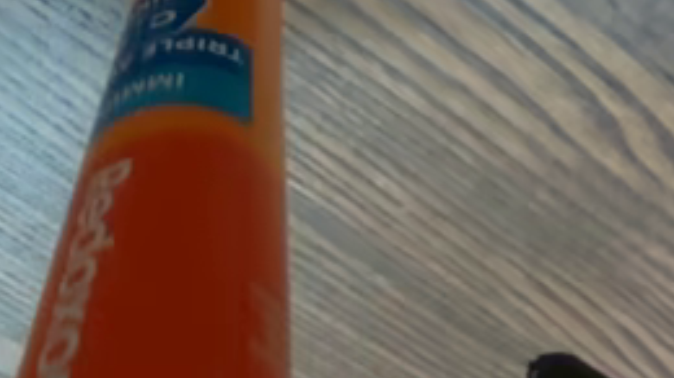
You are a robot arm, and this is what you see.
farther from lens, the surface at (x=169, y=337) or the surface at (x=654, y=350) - The surface at (x=654, y=350)
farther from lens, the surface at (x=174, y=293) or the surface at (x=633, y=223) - The surface at (x=633, y=223)
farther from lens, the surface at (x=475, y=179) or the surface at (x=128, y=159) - The surface at (x=475, y=179)
